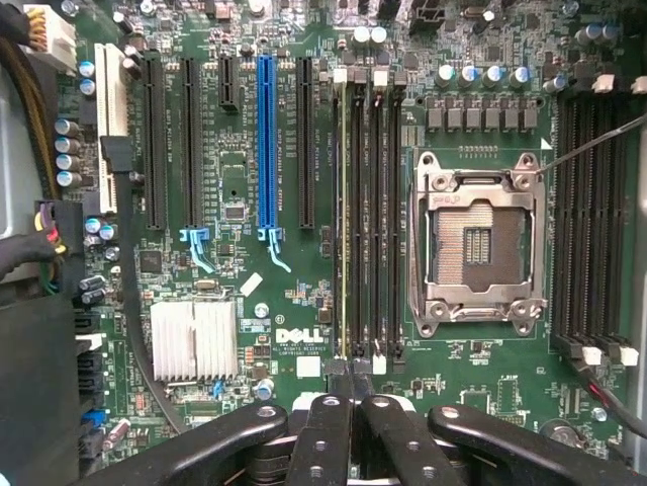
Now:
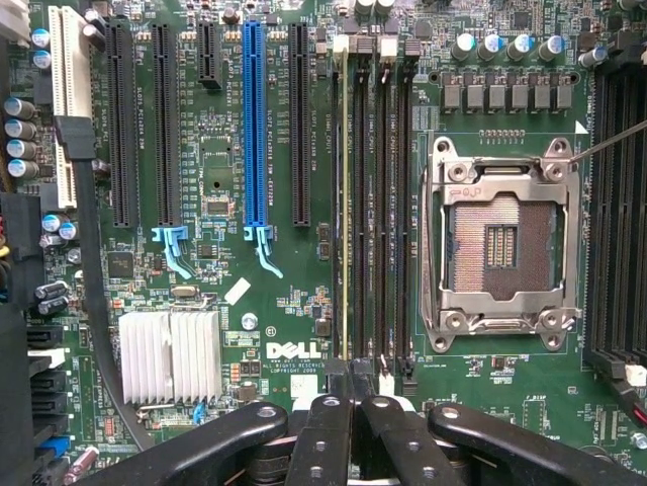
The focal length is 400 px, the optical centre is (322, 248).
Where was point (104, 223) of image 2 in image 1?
[137, 225]
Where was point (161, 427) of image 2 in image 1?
[184, 403]
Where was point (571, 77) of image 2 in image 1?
[537, 101]
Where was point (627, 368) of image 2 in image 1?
[584, 349]
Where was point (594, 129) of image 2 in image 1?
[557, 145]
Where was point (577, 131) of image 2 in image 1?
[543, 147]
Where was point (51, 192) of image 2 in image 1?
[92, 199]
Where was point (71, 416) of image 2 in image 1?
[106, 393]
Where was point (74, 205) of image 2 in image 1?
[114, 210]
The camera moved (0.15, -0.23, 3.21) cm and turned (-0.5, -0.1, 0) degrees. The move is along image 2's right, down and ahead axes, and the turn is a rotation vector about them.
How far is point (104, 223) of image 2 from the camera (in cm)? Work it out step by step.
Same point in image 1: (137, 225)
Lens distortion: small
Corrected for the turn = (137, 225) rotated by (0.5, 0.1, 0) degrees = (138, 222)
Shift in x = 138 − 104 = 34 px
Pixels from centre = 138 − 322 = -184 px
Depth = (focal length × move right − pixels from centre × move ahead) / shift = (400 × 0.15 − (-184) × 3.21) / 34 = (60 − (-590.64)) / 34 = 650.64 / 34 = 19.1 cm
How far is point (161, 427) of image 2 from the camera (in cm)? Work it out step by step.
Same point in image 1: (184, 403)
Lens distortion: small
Corrected for the turn = (184, 403) rotated by (0.5, 0.1, 0) degrees = (185, 399)
Shift in y = 399 − 427 = -28 px
Pixels from centre = 399 − 248 = 151 px
Depth = (focal length × move down − pixels from centre × move ahead) / shift = (400 × (-0.23) − 151 × 3.21) / (-28) = (-92 − 484.71) / (-28) = -576.71 / (-28) = 20.6 cm
